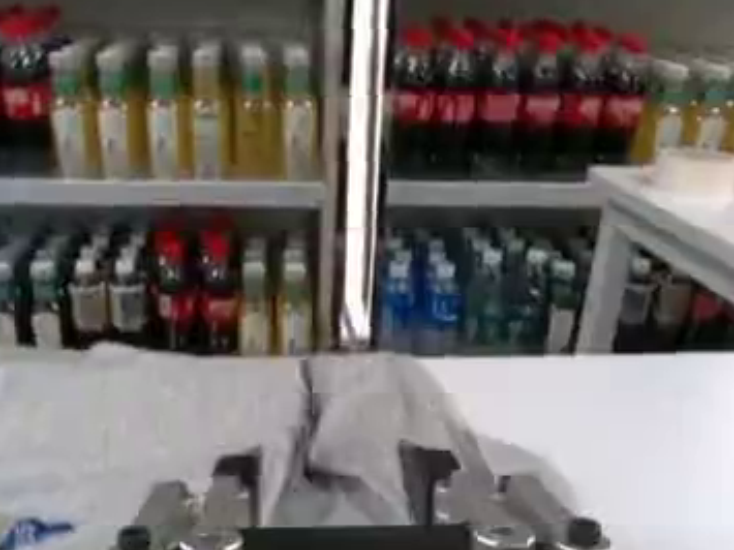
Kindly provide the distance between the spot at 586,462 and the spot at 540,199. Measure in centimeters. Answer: Best guess: 89.0 cm.
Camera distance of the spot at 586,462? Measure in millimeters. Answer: Estimated at 333 mm.
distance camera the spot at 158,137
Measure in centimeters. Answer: Roughly 108.2 cm.
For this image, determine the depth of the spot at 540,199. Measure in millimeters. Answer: Roughly 1177 mm from the viewpoint.
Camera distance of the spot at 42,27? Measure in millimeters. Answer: Maybe 1088 mm.
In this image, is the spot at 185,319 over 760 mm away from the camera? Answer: yes
